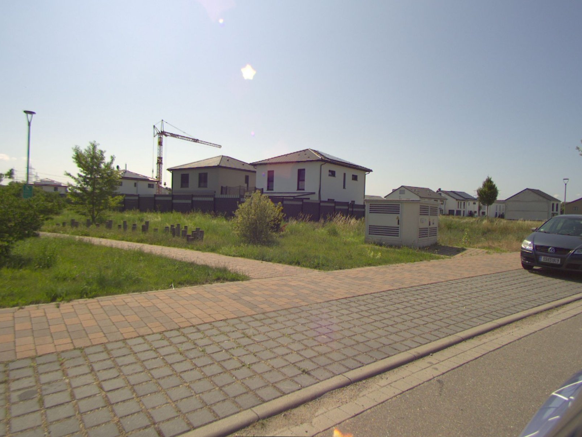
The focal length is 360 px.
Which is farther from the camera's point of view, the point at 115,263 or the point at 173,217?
the point at 173,217

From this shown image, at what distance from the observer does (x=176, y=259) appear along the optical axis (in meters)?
8.13

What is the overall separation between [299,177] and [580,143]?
88.2 feet

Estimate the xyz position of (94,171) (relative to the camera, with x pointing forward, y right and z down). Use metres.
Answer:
(21.63, -12.11, -2.79)

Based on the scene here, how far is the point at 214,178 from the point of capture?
4536cm

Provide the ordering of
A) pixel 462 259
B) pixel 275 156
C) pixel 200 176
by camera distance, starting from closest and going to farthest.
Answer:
pixel 462 259 → pixel 275 156 → pixel 200 176

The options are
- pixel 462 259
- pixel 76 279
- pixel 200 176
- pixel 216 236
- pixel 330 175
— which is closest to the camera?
pixel 76 279

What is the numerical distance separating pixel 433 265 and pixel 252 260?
458 centimetres

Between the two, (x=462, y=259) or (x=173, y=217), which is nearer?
(x=462, y=259)

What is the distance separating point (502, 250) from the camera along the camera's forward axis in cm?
1331

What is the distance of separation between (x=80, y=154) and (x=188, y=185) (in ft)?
88.1

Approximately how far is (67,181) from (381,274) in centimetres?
2114

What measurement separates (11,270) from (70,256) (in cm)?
146

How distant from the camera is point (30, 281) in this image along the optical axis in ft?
18.7

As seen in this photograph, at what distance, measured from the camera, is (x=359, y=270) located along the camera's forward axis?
826 cm

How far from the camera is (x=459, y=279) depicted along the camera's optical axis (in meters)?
7.84

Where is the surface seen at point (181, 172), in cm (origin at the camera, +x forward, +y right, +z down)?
(4950, -1520, -623)

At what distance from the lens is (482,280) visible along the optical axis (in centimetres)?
785

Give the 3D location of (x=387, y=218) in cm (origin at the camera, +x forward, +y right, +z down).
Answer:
(1366, 360, -1)

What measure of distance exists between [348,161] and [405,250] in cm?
3157

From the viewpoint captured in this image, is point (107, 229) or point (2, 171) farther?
point (107, 229)

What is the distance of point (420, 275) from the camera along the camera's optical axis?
800 cm

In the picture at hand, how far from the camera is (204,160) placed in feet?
165
